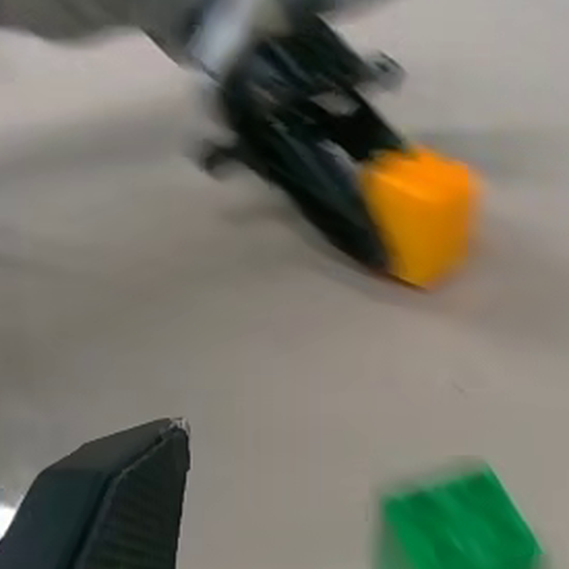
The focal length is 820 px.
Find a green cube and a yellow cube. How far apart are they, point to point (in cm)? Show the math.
Green cube: at (460, 559), depth ≈ 18.8 cm
Yellow cube: at (421, 212), depth ≈ 30.5 cm
Offset across the image ≈ 10.0 cm
Depth offset = 30.5 - 18.8 = 11.7 cm
Distance = sqrt(offset across the image^2 + depth offset^2) = sqrt(10.0^2 + 11.7^2) = 15.4 cm
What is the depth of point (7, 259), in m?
0.338
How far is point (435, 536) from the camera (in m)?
0.193
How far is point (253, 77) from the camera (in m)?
0.318
